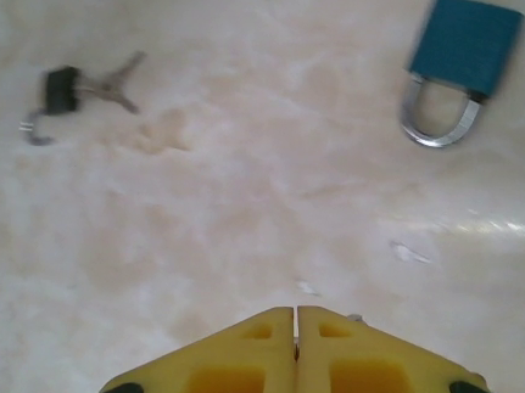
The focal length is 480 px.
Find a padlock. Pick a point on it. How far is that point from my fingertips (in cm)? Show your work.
Where the fingertips would meet: at (292, 331), depth ≈ 9.3 cm
Padlock: at (468, 41), depth ≈ 19.2 cm
Forward = object depth - fingertip depth = 19.2 - 9.3 = 9.9 cm
Right of the fingertips ≈ 7.1 cm
Down from the fingertips ≈ -7.9 cm
Distance = sqrt(forward^2 + right^2 + down^2) = sqrt(9.9^2 + 7.1^2 + (-7.9)^2) = 14.5 cm
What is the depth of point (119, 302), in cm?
29.2
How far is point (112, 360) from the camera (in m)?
0.290
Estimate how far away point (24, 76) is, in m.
0.375
